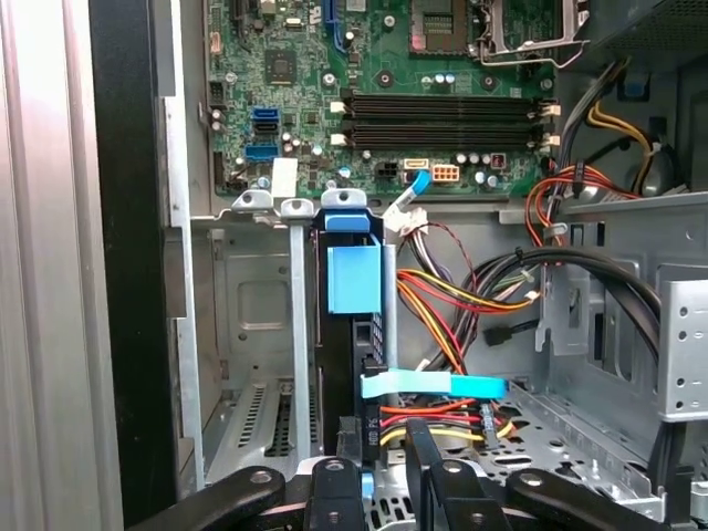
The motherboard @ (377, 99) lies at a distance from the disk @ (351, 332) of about 187 millimetres.
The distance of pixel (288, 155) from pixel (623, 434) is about 272 millimetres.
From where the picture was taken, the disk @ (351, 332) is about 175 millimetres away.
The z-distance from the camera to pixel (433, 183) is 311 millimetres.
